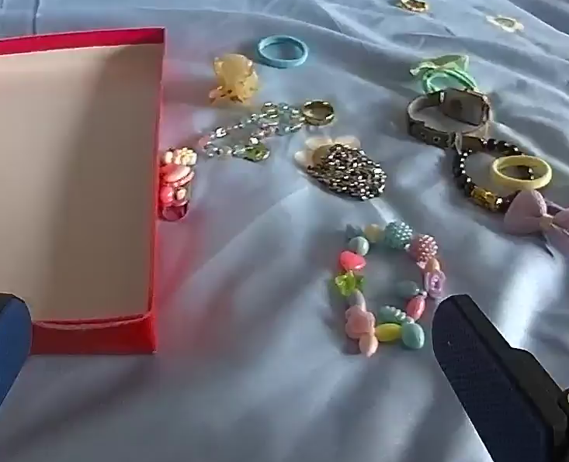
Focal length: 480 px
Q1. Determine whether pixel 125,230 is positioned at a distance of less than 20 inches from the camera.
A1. Yes

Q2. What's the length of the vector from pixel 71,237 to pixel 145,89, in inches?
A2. 5.8 inches

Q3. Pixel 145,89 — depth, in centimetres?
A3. 33.2 centimetres

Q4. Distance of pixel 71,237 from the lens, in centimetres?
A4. 23.3 centimetres

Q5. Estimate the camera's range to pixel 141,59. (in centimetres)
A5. 36.0 centimetres

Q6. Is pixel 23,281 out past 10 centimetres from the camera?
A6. Yes

